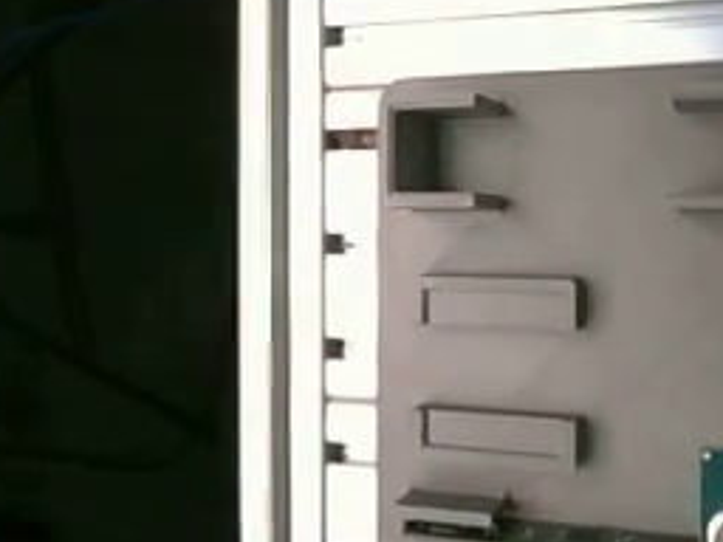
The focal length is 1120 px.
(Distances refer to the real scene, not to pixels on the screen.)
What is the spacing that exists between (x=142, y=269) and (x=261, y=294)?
0.915m

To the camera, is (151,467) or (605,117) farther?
(151,467)

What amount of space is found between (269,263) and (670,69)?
0.148 metres

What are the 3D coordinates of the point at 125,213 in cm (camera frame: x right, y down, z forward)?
(-27.3, -6.8, 128.3)

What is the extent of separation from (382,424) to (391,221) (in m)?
0.066

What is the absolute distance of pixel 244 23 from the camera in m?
0.389

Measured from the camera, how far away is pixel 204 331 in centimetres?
125.3

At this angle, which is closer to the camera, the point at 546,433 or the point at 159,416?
the point at 546,433

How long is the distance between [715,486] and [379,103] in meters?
0.201

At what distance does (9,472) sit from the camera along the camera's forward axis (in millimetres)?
1345

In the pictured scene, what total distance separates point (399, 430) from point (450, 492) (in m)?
0.025

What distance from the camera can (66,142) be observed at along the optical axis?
1305mm

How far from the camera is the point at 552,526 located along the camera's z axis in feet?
1.141

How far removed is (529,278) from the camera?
34.6 centimetres

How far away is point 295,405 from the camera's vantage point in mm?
390

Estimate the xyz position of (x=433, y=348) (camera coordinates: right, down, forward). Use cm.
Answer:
(2.3, 2.4, 36.2)

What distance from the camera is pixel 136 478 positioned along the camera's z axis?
50.76 inches

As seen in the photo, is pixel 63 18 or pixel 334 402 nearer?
pixel 334 402

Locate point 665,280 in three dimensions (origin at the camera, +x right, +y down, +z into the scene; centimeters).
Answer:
(9.1, 0.3, 34.1)

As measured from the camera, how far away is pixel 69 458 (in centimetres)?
131.8
